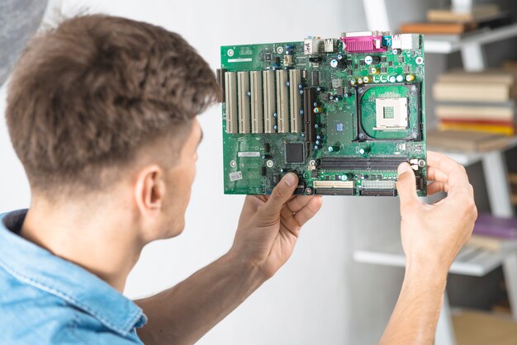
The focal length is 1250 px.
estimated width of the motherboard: 0.31 m
